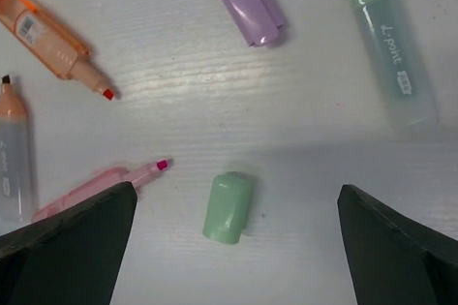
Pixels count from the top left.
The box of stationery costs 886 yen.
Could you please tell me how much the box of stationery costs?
886 yen
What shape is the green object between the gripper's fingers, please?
Roughly cylindrical
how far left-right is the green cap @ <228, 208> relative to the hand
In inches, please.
left: 0.3 inches
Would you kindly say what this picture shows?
Several colourful markers and a small green cap lie on a pale surface, with two dark gripper fingers reaching in from the bottom corners.
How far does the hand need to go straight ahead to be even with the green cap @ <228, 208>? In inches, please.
1.5 inches
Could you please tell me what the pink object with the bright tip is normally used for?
Highlighting or marking text
